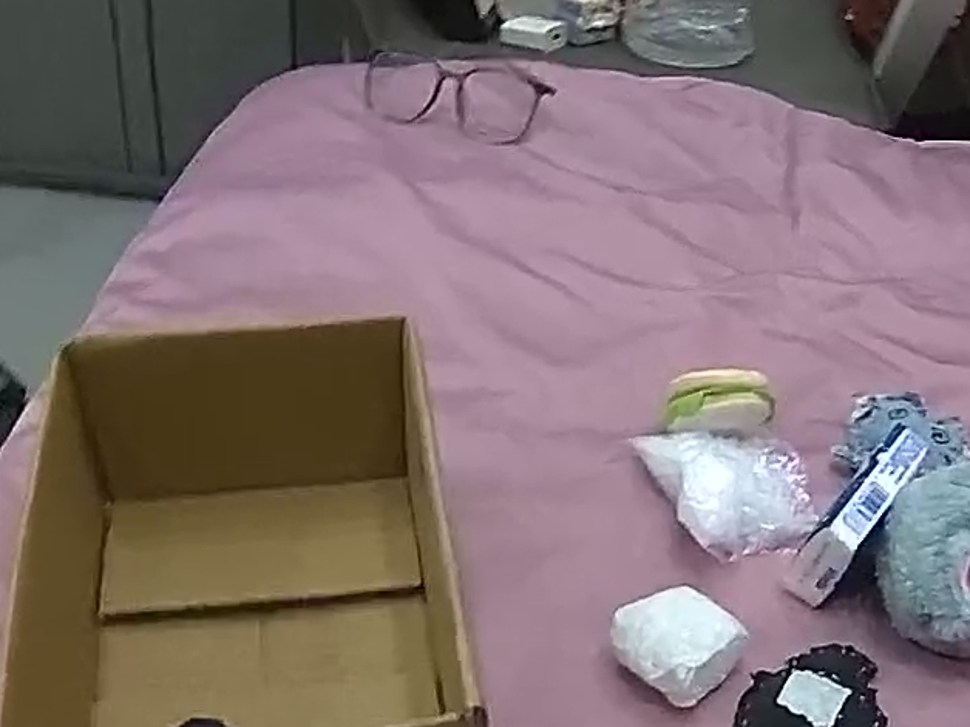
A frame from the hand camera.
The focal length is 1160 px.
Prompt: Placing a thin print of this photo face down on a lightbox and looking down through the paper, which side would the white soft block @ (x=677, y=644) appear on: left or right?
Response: left

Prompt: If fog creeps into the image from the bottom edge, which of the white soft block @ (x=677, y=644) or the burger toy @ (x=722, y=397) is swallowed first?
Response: the white soft block

